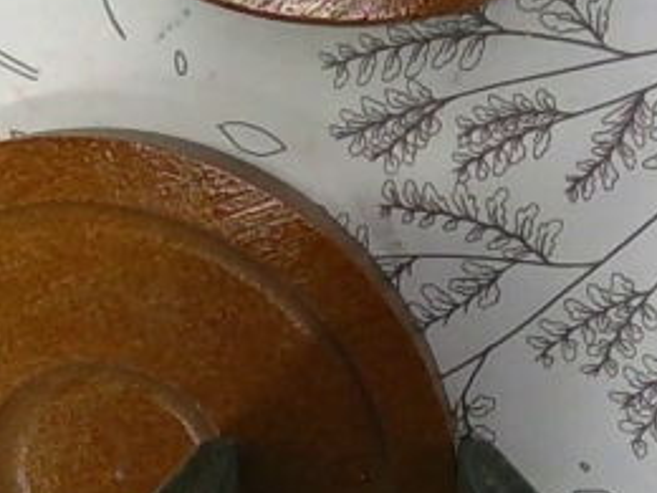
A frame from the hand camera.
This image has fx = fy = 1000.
**Question:** Camera distance of the surface at (549, 127), in meters?
**Answer:** about 0.142 m

**Question:** What's the z-distance of the surface at (137, 170) from the camera, in meters?
**Answer:** about 0.140 m

**Question:** How much distance separates the camera from the surface at (572, 264), in meters?
**Answer:** about 0.145 m

**Question:** how far is it the surface at (137, 170) to the surface at (559, 466)
Report lengths in meters.
**Answer:** about 0.077 m

